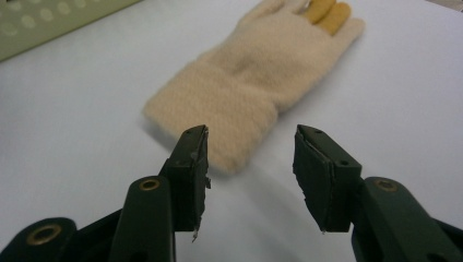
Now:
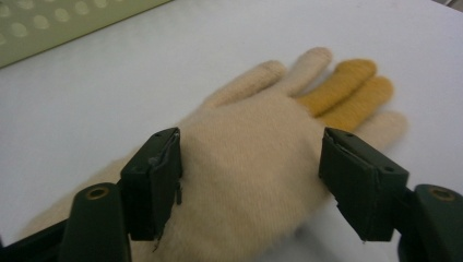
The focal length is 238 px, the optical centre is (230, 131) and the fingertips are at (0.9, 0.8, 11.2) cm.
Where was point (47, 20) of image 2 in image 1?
[51, 12]
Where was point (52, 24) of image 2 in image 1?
[56, 16]
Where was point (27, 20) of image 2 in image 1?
[35, 12]
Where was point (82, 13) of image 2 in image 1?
[79, 7]
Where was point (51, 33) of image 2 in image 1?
[54, 24]
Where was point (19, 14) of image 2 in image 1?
[28, 8]
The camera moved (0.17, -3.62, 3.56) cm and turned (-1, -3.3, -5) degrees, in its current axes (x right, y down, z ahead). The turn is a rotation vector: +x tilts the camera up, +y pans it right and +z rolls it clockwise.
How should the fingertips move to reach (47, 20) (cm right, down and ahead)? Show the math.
Match in image 1: (51, 12)
Lens distortion: small
Corrected for the turn = (51, 12) rotated by (1, 3.3, 5) degrees = (81, -3)
Parallax in x = 81 - 47 = 34 px
Pixels from centre = 81 - 230 = -149 px
Depth = (focal length * move right - pixels from centre * move ahead) / parallax = (238 * 0.17 - (-149) * 3.56) / 34 = (40.46 - (-530.44)) / 34 = 570.9 / 34 = 16.8 cm
Right of the camera ≈ -13.1 cm
Down from the camera ≈ -8.0 cm
Offset = (right, down, depth) - fingertips = (-13.1, -8.0, 16.8) - (0.9, 0.8, 11.2) = (-14.0, -8.8, 5.6) cm
Between the fingers? no
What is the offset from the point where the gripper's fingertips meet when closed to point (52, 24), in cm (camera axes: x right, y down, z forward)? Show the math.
Match in image 1: (56, 16)
Lens distortion: small
Corrected for the turn = (56, 16) rotated by (1, 3.3, 5) degrees = (85, 2)
Parallax in x = 85 - 52 = 33 px
Pixels from centre = 85 - 230 = -145 px
Depth = (focal length * move right - pixels from centre * move ahead) / parallax = (238 * 0.17 - (-145) * 3.56) / 33 = (40.46 - (-516.2)) / 33 = 556.66 / 33 = 16.9 cm
Right of the camera ≈ -12.8 cm
Down from the camera ≈ -7.7 cm
Offset = (right, down, depth) - fingertips = (-12.8, -7.7, 16.9) - (0.9, 0.8, 11.2) = (-13.7, -8.5, 5.7) cm
Between the fingers? no
